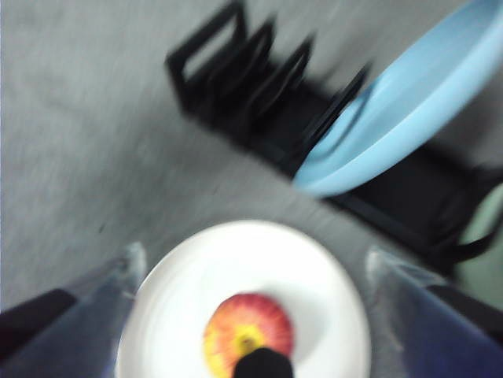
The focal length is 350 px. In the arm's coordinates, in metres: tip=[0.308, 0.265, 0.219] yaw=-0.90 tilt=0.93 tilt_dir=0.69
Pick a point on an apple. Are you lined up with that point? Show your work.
Apple: pixel (247, 335)
Spot straight below the gripper: (257, 327)
Gap right in the picture ≈ -0.007 m
Gap up in the picture ≈ -0.005 m
Picture right, in the arm's axes = (cos(yaw), sin(yaw)) = (cos(-0.90), sin(-0.90)) = (0.622, -0.783)
Picture up, in the arm's axes = (-sin(yaw), cos(yaw)) = (0.783, 0.622)
Move = gap right × picture right + gap up × picture up = -0.007 × (0.622, -0.783) + (-0.005) × (0.783, 0.622) = (-0.008, 0.002) m
New position = tip + move = (0.308, 0.265) + (-0.008, 0.002) = (0.300, 0.267) m
Length of the move = √((-0.008)² + 0.002²) = 0.008 m
Lined up (within 0.02 m)? 0.008 < 0.02, so yes
